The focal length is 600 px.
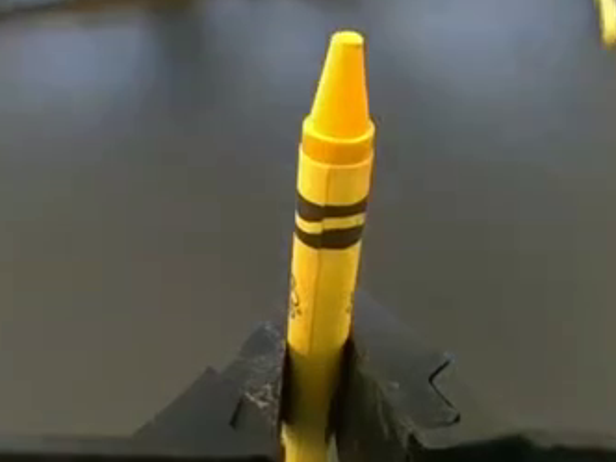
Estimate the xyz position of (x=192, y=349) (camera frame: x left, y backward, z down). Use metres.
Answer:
(0.050, -0.257, 0.051)

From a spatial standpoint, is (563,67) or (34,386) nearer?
(34,386)

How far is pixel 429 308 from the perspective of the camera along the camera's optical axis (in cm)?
26.3

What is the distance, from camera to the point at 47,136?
37.0 centimetres

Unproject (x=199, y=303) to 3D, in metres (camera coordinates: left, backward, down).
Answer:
(0.050, -0.273, 0.033)

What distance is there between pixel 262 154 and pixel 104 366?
5.79 inches

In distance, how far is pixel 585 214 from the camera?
0.292 metres

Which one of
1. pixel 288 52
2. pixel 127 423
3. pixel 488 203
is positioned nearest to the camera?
pixel 127 423

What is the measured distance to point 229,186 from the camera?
1.061 feet

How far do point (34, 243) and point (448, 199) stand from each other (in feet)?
0.705

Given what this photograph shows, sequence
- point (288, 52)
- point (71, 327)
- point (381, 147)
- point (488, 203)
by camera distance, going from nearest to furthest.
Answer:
point (71, 327) → point (488, 203) → point (381, 147) → point (288, 52)

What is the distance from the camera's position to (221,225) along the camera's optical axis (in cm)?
30.5

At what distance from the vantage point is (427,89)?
1.197 feet

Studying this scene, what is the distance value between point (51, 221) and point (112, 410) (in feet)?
0.416

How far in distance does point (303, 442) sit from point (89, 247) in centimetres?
23.2

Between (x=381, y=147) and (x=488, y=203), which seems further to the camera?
(x=381, y=147)

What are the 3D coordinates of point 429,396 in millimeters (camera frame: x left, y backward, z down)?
(-14, -75, 20)

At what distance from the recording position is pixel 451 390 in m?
0.076

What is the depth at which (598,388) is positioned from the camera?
0.236 m

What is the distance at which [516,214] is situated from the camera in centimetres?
29.5

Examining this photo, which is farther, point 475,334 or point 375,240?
point 375,240

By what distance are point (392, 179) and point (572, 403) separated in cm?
13.4

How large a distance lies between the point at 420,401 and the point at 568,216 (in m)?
0.245
